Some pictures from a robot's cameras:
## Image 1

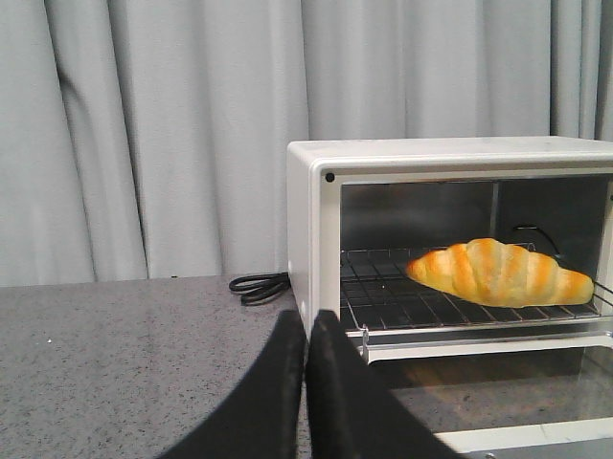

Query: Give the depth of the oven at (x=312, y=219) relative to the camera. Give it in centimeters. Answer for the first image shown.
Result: around 39.8 centimetres
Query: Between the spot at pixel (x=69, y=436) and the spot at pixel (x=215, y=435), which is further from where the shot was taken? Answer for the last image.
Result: the spot at pixel (x=69, y=436)
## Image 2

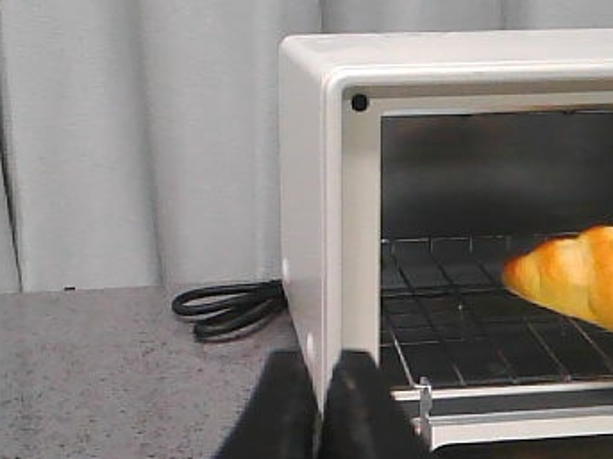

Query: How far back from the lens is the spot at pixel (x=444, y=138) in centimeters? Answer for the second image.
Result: around 64.6 centimetres
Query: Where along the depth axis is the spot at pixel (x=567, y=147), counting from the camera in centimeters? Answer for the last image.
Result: around 65.1 centimetres
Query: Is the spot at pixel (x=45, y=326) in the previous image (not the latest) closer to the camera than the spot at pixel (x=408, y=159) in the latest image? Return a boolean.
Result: true
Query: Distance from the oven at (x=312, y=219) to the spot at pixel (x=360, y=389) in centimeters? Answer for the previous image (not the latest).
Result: around 32.1 centimetres
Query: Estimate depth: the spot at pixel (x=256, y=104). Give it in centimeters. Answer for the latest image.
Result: around 69.2 centimetres
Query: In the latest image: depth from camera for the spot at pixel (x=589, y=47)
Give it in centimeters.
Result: around 45.9 centimetres
